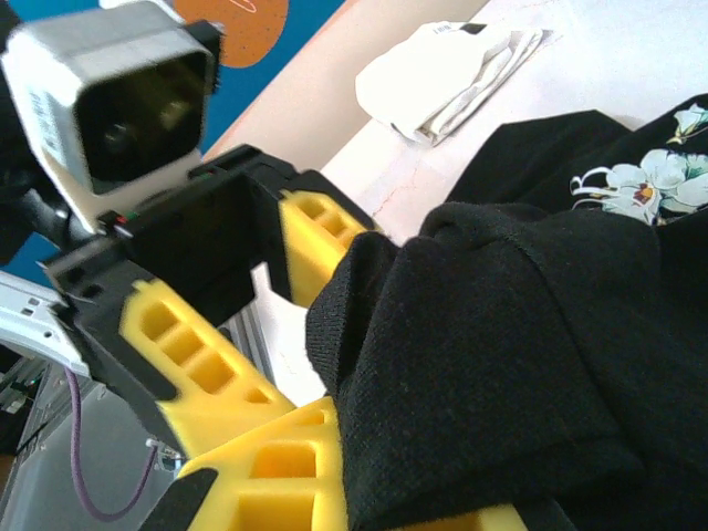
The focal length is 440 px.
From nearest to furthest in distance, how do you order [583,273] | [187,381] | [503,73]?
[583,273]
[187,381]
[503,73]

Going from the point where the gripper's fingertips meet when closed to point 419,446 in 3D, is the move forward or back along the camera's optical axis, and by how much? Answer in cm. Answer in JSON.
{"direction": "back", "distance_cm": 3.4}

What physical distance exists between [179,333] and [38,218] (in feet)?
0.407

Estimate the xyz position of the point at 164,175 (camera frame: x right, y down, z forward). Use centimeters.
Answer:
(-6.9, -3.3, 15.9)

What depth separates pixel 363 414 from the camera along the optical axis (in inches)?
2.57

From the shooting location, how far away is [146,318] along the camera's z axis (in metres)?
0.128

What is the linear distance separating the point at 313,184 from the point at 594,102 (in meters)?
0.330

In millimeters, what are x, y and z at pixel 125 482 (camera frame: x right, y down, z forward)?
(-274, 263, 521)

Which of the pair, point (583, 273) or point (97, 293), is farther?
point (97, 293)

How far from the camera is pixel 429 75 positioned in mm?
513

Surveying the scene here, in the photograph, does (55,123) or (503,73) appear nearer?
(55,123)

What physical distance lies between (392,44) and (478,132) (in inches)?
12.27

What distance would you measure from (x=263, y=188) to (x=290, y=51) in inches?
21.78

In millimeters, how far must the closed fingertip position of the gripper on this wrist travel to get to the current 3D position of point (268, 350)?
418

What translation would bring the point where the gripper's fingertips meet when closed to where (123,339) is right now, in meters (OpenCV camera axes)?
(-0.066, -0.013, 0.028)

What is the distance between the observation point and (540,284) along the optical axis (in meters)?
0.084

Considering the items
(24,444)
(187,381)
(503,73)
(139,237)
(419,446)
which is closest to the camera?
(419,446)

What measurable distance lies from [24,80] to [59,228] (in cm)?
9.0

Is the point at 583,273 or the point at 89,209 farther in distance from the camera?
the point at 89,209

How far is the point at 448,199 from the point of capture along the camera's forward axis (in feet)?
1.361

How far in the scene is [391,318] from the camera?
0.242 ft

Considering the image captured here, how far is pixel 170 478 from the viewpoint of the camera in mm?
478

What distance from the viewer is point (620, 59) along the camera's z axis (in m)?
0.393

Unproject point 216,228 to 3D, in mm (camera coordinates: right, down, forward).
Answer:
(-54, -15, 174)

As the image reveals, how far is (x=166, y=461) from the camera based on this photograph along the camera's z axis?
0.489 metres

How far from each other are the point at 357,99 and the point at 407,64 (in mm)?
111

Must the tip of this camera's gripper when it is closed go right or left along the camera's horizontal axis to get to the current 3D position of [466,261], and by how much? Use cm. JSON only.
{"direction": "right", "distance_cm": 2.2}
